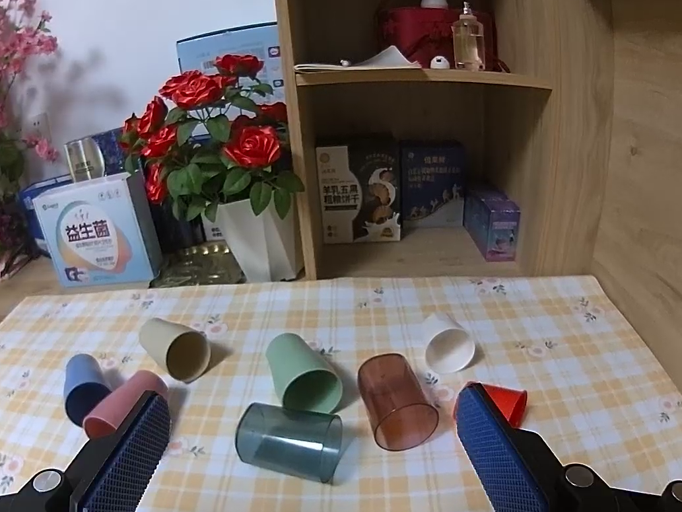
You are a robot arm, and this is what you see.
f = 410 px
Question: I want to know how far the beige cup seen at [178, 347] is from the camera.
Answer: 52.7 cm, roughly.

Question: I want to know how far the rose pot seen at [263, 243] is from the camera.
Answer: 70.6 cm, roughly.

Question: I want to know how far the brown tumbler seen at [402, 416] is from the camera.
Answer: 37.2 cm, roughly.

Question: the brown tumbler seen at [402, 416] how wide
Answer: Probably around 5.9 cm.

